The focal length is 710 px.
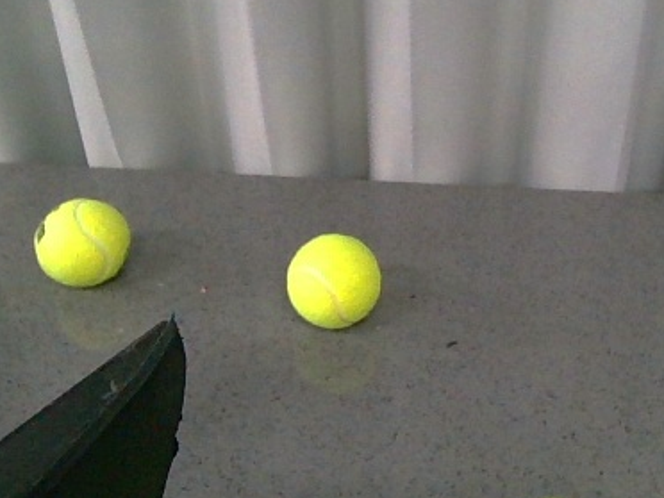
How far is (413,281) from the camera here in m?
0.581

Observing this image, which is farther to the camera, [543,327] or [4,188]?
[4,188]

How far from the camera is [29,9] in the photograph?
2.334 feet

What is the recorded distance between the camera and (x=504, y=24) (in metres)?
0.641

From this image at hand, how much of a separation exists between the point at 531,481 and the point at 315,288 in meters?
0.191

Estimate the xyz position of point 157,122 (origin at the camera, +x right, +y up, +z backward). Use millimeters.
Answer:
(-180, 134, -757)

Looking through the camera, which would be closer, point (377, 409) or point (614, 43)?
point (377, 409)

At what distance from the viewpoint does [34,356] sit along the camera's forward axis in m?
0.538

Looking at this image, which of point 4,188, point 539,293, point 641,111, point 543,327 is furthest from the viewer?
point 4,188

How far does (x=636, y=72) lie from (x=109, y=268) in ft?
1.580

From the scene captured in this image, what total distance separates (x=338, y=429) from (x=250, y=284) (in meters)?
0.170

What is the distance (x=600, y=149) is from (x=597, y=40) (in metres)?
0.113

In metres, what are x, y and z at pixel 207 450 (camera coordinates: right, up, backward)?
(-0.074, -0.122, -0.454)

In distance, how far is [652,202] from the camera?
2.173 feet

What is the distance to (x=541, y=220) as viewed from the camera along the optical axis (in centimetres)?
64.6

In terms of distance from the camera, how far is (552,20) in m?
0.611

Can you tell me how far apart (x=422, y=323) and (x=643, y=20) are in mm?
325

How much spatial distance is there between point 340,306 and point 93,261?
0.657ft

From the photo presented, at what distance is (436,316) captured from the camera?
21.38 inches

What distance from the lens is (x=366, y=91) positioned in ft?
2.256

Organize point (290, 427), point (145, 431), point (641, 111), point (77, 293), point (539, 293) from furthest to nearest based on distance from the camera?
point (641, 111) → point (77, 293) → point (539, 293) → point (290, 427) → point (145, 431)

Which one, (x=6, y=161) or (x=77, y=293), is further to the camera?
(x=6, y=161)

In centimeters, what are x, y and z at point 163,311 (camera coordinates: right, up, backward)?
(-12.8, -4.7, -57.0)
